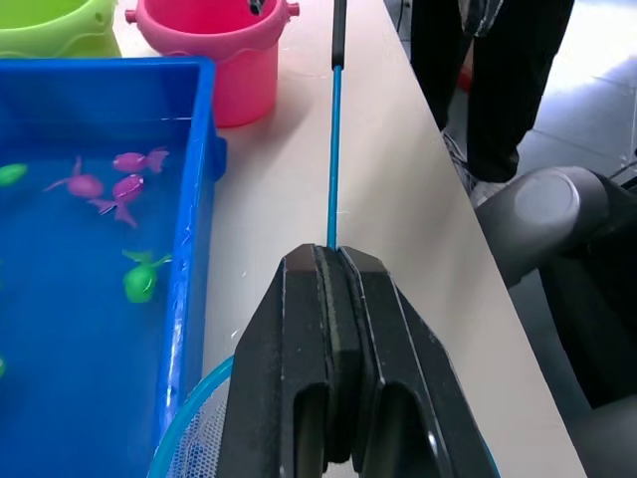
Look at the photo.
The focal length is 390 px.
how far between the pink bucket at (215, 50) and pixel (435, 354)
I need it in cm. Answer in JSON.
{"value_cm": 27.1}
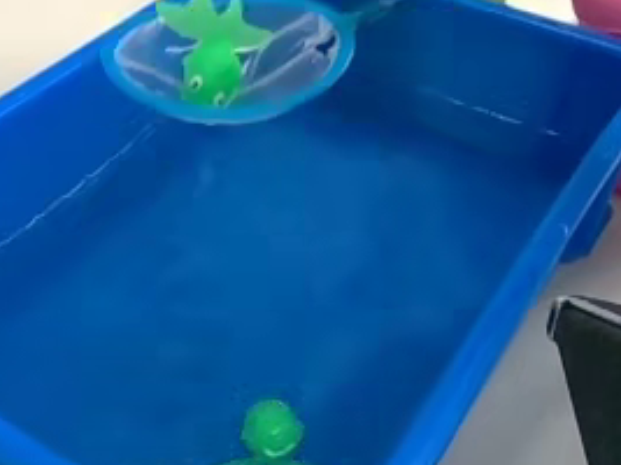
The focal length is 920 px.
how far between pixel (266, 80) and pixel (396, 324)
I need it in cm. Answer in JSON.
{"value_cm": 11.4}
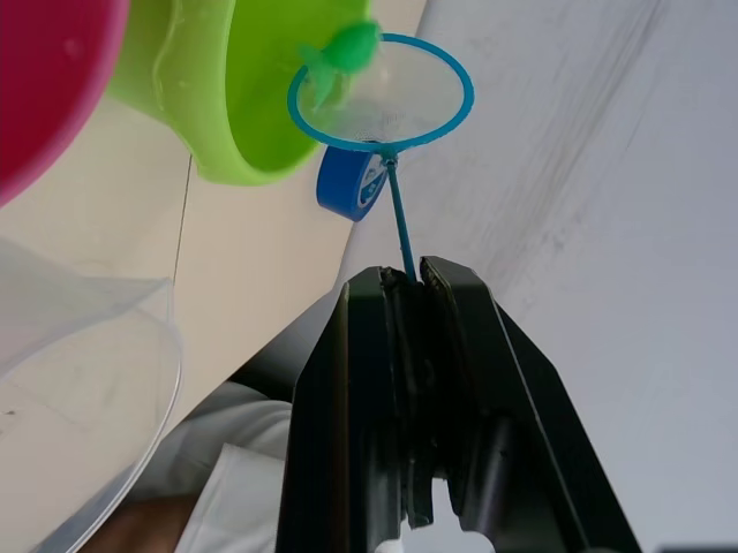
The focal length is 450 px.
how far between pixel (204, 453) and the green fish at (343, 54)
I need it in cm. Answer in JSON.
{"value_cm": 67.2}
